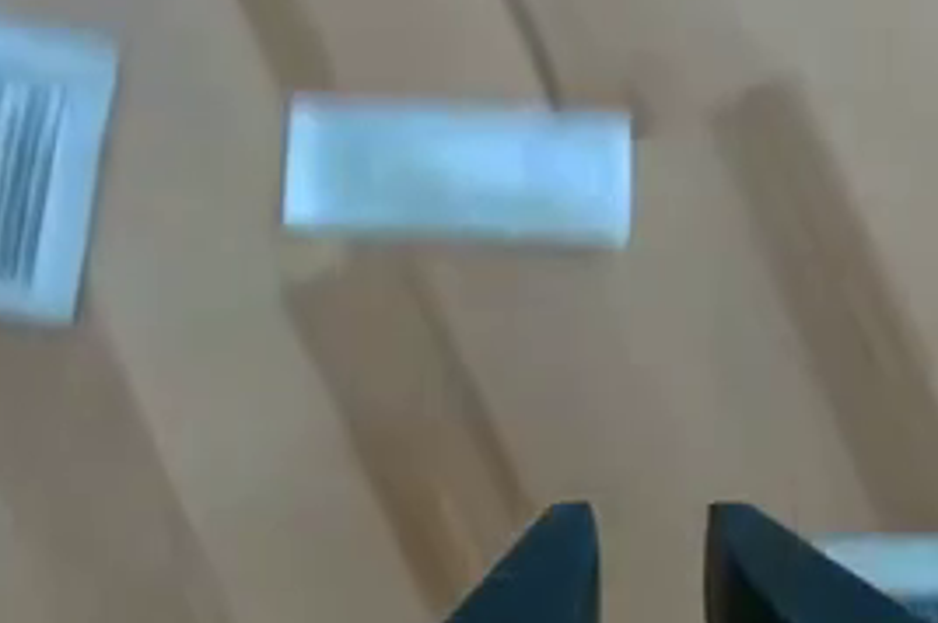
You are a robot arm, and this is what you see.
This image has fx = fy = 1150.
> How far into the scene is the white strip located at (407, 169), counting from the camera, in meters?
approximately 0.202 meters
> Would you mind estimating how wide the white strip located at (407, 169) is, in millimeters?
approximately 23 millimeters
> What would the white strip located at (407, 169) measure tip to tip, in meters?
approximately 0.060 meters
